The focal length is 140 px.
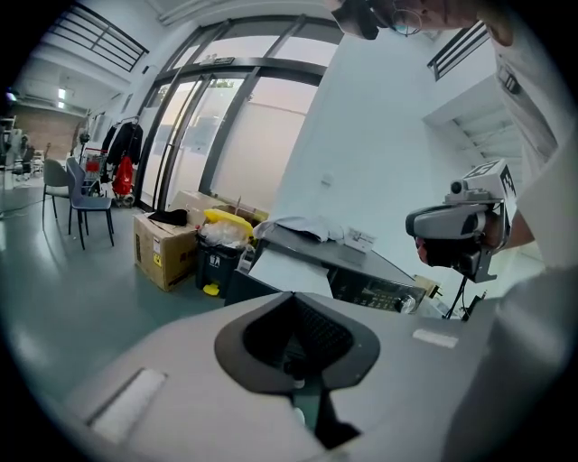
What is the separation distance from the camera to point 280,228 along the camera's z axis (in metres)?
0.478

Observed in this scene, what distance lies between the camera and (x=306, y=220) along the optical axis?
0.498m

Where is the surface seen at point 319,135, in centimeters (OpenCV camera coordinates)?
(23.9, -80.9, 103.8)

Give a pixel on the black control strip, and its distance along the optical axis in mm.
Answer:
(374, 291), 312 mm

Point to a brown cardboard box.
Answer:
[163, 249]

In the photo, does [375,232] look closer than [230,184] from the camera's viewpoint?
Yes

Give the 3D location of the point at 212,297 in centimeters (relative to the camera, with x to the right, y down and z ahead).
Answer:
(-65.4, 56.8, 97.3)

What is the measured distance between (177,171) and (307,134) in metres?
1.778

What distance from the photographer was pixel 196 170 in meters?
1.466

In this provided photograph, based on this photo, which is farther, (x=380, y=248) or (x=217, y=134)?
(x=217, y=134)

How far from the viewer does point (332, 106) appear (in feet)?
3.188

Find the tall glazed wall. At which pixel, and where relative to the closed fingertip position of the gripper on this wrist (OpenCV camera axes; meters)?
[226, 135], offset (-0.786, -1.166, 1.241)

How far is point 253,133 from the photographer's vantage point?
1.355 metres

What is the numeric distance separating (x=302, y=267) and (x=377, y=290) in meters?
0.211

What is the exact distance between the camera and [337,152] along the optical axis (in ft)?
3.456

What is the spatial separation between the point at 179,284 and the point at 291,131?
1.851 m

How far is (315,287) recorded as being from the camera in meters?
0.273

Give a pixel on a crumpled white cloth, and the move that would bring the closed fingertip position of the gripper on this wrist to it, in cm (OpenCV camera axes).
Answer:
[297, 227], offset (1.4, -5.8, 38.4)

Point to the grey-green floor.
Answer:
(64, 280)

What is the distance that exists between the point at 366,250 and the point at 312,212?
0.656 m

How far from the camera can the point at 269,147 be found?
1373 mm

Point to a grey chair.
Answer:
[88, 200]
